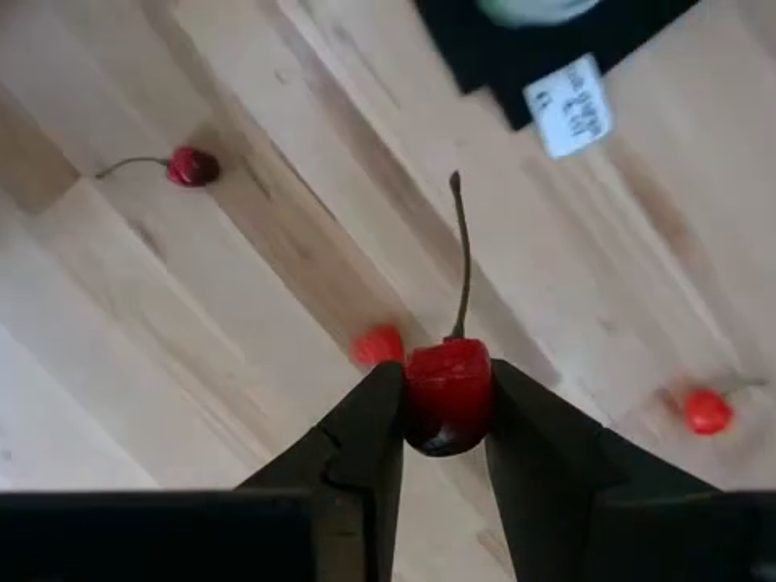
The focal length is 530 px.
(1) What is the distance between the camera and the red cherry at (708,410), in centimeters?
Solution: Close to 29.6 centimeters.
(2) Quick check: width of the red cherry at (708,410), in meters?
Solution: Close to 0.026 meters.
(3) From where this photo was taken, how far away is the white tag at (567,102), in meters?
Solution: The white tag at (567,102) sits about 0.266 meters away.
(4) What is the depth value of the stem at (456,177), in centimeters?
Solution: It's 27.4 centimeters away.
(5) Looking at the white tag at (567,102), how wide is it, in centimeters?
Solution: It's about 3.8 centimeters across.
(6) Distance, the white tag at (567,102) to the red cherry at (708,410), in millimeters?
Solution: Roughly 189 millimeters in a straight line.
